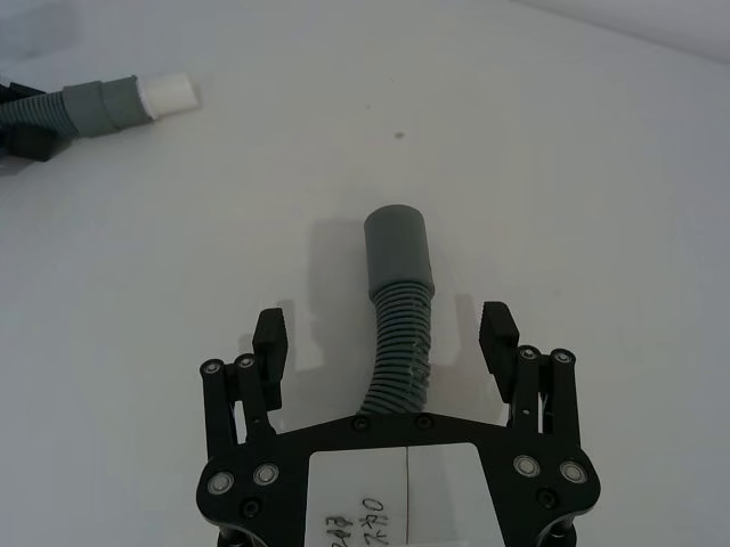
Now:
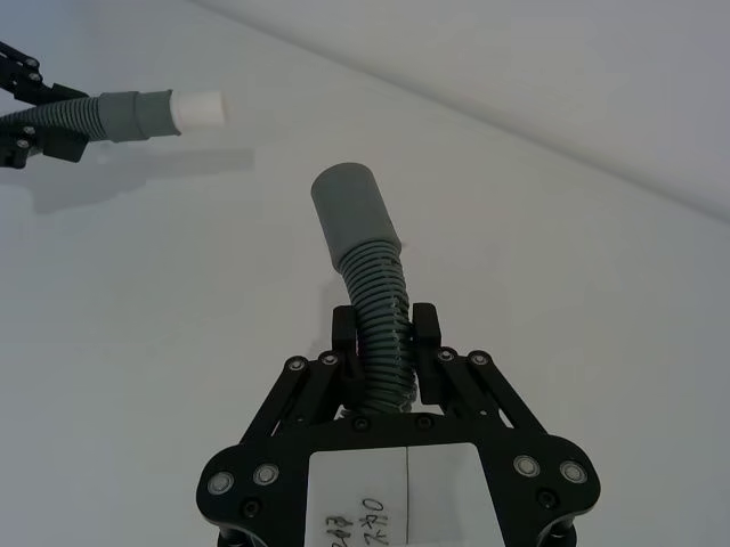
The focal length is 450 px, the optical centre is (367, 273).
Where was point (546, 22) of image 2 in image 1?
out of view
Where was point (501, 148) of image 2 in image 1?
[498, 57]
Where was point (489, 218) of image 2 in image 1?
[489, 131]
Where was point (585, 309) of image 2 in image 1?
[599, 224]
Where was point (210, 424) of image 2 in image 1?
[185, 366]
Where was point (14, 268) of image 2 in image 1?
out of view
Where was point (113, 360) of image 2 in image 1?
[71, 303]
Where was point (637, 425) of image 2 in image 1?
[660, 344]
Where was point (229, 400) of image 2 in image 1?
[206, 339]
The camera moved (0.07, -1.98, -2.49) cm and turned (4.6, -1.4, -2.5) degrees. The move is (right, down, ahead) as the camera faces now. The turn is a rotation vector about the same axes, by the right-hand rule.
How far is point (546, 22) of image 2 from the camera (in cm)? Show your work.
In image 1: out of view, so can't triangulate
Depth ≈ 29.5 cm
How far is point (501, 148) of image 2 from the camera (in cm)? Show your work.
In image 1: (498, 57)
Lens distortion: small
Without the rotation = (498, 57) rotated by (-4.6, 1.4, 2.5) degrees = (514, 104)
Disparity in y = 104 − 148 = -44 px
Pixels from centre = 104 − 273 = -169 px
Depth = (focal length × move down − pixels from centre × move ahead) / disparity = (450 × (-1.98) − (-169) × (-2.49)) / (-44) = (-891 − 420.81) / (-44) = -1311.81 / (-44) = 29.8 cm
